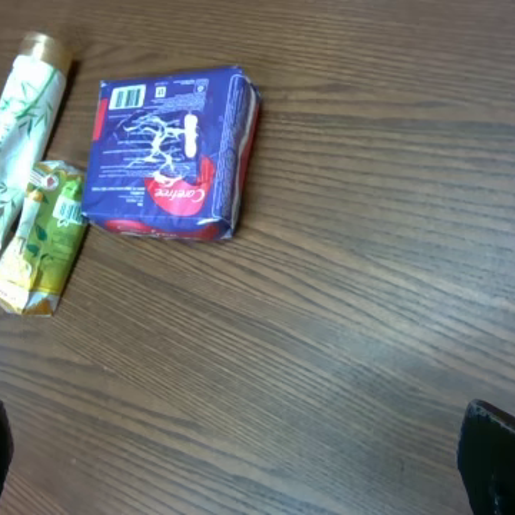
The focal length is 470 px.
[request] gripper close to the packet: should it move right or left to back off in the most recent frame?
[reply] right
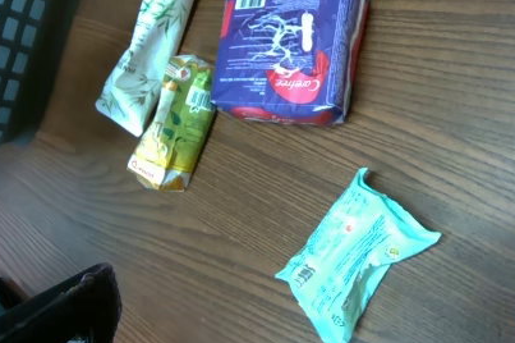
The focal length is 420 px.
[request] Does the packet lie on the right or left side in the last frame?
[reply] right
